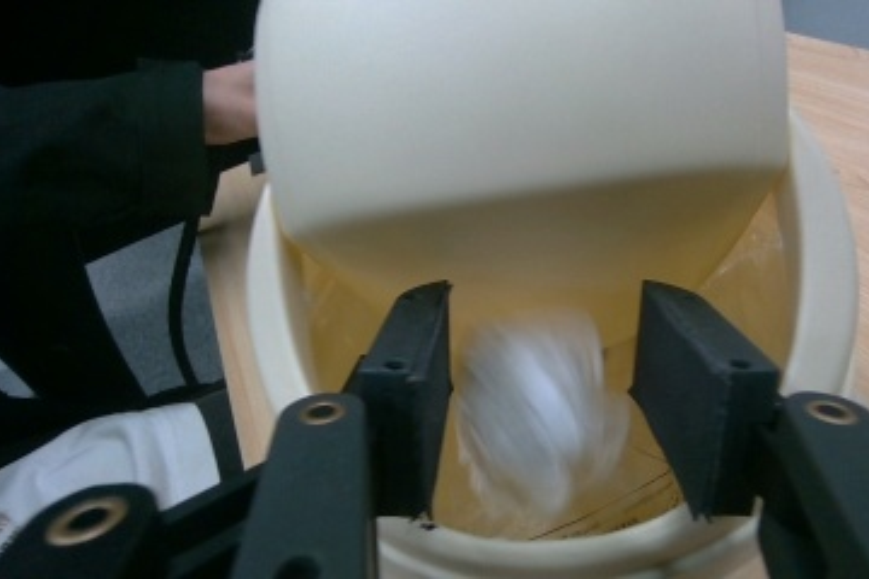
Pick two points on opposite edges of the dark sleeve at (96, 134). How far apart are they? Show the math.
Actual size ≈ 8.8 cm
Opposite edges: (91, 81), (104, 221)
Size in pixels = √((104 - 91)² + (221 - 81)²) = 141 px
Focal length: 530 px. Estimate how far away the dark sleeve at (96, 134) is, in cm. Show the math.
Distance = focal length · actual size / size in pixels = 530 · 8.8 / 141 = 33.1 cm
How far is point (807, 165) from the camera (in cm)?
9.1
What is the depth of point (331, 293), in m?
0.103
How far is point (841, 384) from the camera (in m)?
0.090
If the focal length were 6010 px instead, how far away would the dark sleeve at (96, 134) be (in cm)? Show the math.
Distance = focal length · actual size / size in pixels = 6010 · 8.8 / 141 = 375.1 cm
